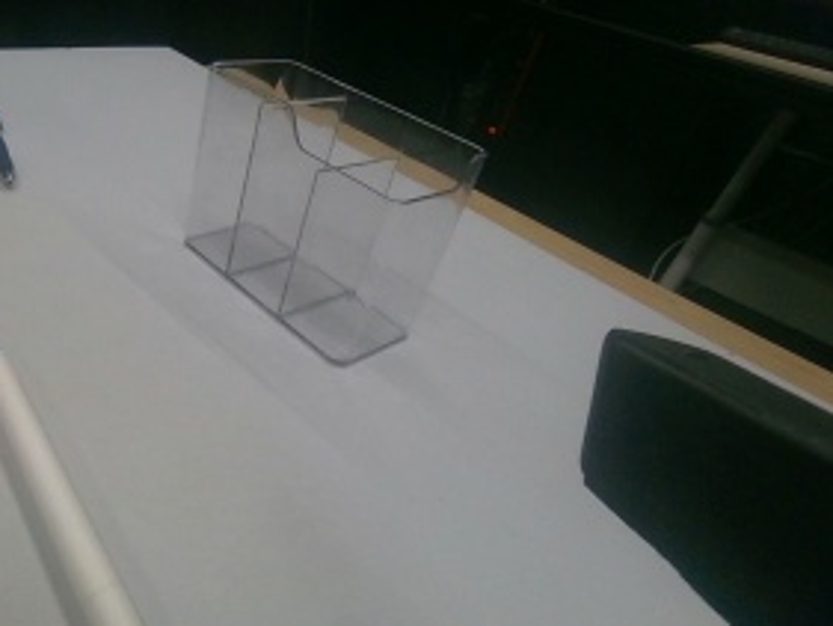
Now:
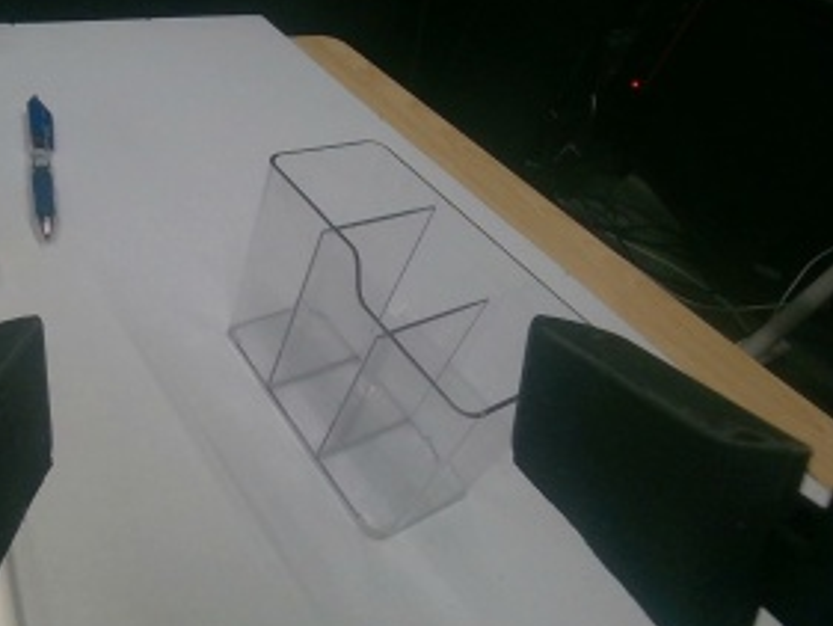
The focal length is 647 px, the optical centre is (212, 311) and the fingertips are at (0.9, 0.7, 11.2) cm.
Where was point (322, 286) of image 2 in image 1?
[263, 154]
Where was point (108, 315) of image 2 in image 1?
[74, 236]
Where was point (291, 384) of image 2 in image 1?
[246, 272]
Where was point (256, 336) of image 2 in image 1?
[209, 244]
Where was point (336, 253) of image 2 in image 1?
[274, 121]
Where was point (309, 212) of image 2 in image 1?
[249, 93]
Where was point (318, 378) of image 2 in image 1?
[267, 269]
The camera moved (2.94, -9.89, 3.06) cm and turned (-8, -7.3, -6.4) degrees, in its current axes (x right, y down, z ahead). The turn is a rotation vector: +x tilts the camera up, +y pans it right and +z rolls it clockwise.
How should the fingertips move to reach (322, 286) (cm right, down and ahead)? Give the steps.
Same point in image 1: (263, 154)
Lens distortion: small
With the camera's turn undone = (263, 154) rotated by (8, 7.3, 6.4) degrees = (375, 62)
Shift in y = 62 − 286 = -224 px
Pixels from centre = 62 − 311 = -249 px
Depth = (focal length × move down − pixels from centre × move ahead) ÷ shift = (647 × (-9.89) − (-249) × 3.06) ÷ (-224) = (-6398.83 − (-761.94)) ÷ (-224) = -5636.89 ÷ (-224) = 25.2 cm
Right of the camera = (x − centre x) × depth ÷ focal length = (322 − 212) × 25.2 ÷ 647 = 4.3 cm
Down from the camera = (y − centre y) × depth ÷ focal length = (286 − 311) × 25.2 ÷ 647 = -1.0 cm
Offset = (right, down, depth) − fingertips = (4.3, -1.0, 25.2) − (0.9, 0.7, 11.2) = (3.4, -1.7, 14.0) cm
Between the fingers? no
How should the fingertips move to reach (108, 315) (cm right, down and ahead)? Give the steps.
Same point in image 1: (74, 236)
Lens distortion: small
With the camera's turn undone = (74, 236) rotated by (8, 7.3, 6.4) degrees = (170, 134)
Shift in y = 134 − 315 = -181 px
Pixels from centre = 134 − 311 = -177 px
Depth = (focal length × move down − pixels from centre × move ahead) ÷ shift = (647 × (-9.89) − (-177) × 3.06) ÷ (-181) = (-6398.83 − (-541.62)) ÷ (-181) = -5857.21 ÷ (-181) = 32.4 cm
Right of the camera = (x − centre x) × depth ÷ focal length = (108 − 212) × 32.4 ÷ 647 = -5.2 cm
Down from the camera = (y − centre y) × depth ÷ focal length = (315 − 311) × 32.4 ÷ 647 = 0.2 cm
Offset = (right, down, depth) − fingertips = (-5.2, 0.2, 32.4) − (0.9, 0.7, 11.2) = (-6.1, -0.5, 21.2) cm
Between the fingers? no
